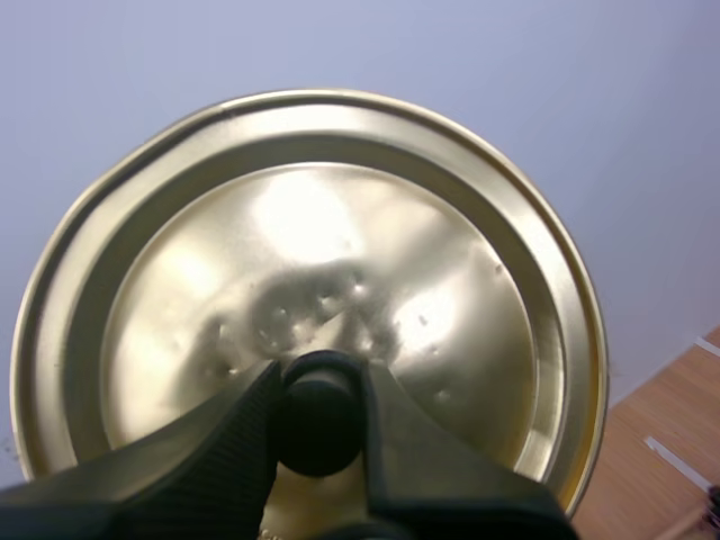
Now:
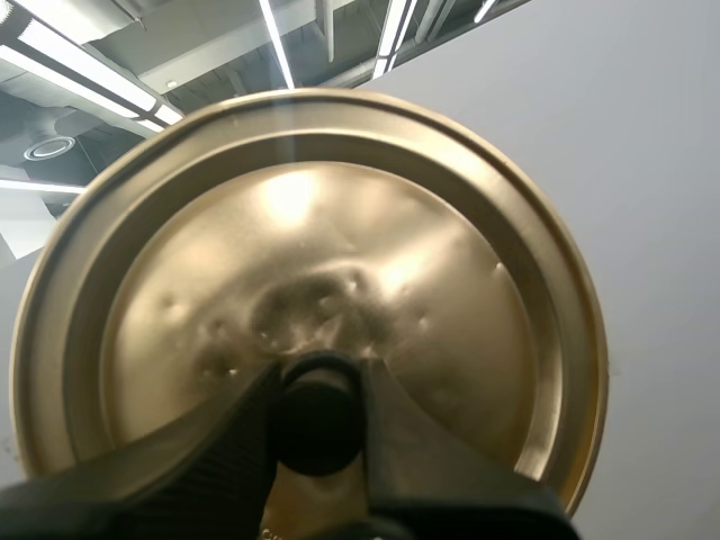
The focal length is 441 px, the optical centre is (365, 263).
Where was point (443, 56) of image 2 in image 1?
out of view
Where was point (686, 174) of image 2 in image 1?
out of view
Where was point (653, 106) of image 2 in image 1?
out of view
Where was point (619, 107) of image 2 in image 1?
out of view
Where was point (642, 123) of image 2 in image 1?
out of view
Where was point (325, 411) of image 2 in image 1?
moved
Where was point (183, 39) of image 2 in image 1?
out of view
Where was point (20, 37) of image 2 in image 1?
out of view
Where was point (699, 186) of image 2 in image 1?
out of view
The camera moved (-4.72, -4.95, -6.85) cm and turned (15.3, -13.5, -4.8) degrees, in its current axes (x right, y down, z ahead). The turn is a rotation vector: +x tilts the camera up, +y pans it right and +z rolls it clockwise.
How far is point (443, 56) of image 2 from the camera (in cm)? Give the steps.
Same point in image 1: out of view, so can't triangulate
Estimated depth: about 36.8 cm
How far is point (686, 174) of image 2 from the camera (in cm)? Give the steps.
Same point in image 1: out of view, so can't triangulate
Estimated depth: about 39.1 cm
